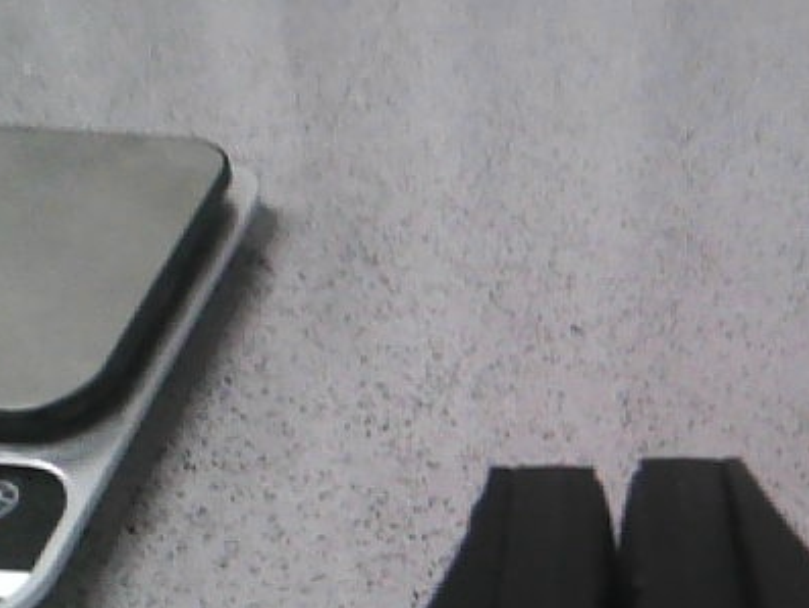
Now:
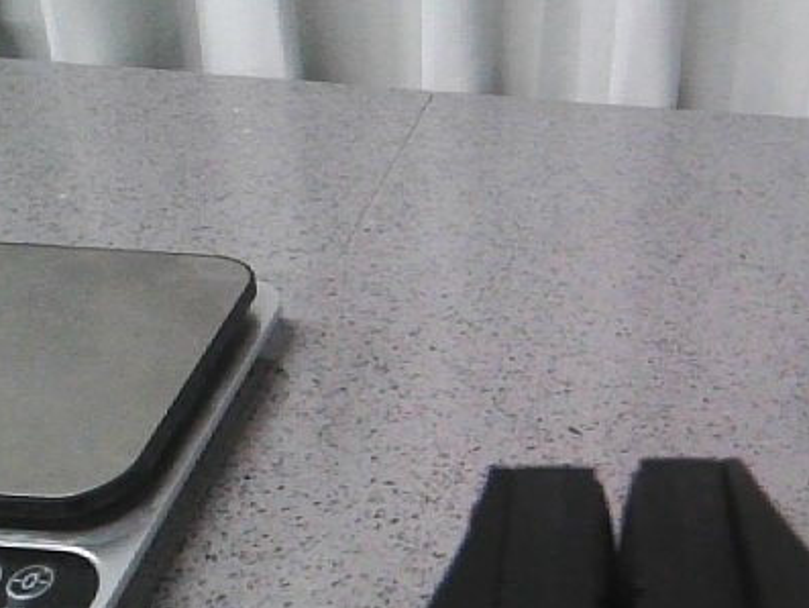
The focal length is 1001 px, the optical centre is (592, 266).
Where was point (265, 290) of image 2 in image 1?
[243, 175]
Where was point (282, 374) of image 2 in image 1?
[264, 266]
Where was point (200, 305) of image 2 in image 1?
[171, 194]
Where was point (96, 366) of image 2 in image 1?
[59, 263]
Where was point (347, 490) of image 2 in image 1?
[335, 394]
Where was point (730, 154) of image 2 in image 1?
[746, 20]
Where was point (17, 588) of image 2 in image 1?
out of view
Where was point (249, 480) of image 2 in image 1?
[230, 383]
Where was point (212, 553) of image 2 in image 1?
[192, 463]
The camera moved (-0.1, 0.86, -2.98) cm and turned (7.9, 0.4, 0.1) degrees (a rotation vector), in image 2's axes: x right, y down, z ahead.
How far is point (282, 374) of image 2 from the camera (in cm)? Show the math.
In image 1: (264, 266)
Lens distortion: small
Corrected for the turn = (264, 266) rotated by (-7.9, -0.4, -0.1) degrees = (253, 406)
Shift in y = 406 − 374 = 32 px
Pixels from centre = 406 − 266 = 140 px
Depth = (focal length × move down − pixels from centre × move ahead) / shift = (1001 × 0.86 − 140 × (-2.98)) / 32 = (860.86 − (-417.2)) / 32 = 1278.06 / 32 = 39.9 cm
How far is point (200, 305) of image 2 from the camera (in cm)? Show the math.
In image 1: (171, 194)
Lens distortion: small
Corrected for the turn = (171, 194) rotated by (-7.9, -0.4, -0.1) degrees = (163, 333)
Shift in x = 163 − 200 = -37 px
Pixels from centre = 163 − 592 = -429 px
Depth = (focal length × move right − pixels from centre × move ahead) / shift = (1001 × (-0.1) − (-429) × (-2.98)) / (-37) = (-100.1 − 1278.42) / (-37) = -1378.52 / (-37) = 37.3 cm
